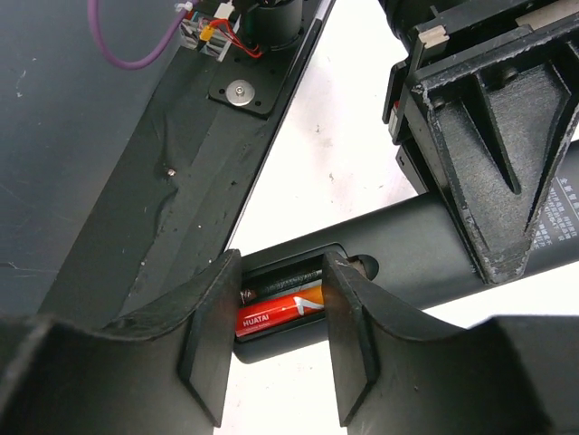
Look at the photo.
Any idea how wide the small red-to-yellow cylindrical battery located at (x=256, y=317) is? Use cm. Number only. 1.0
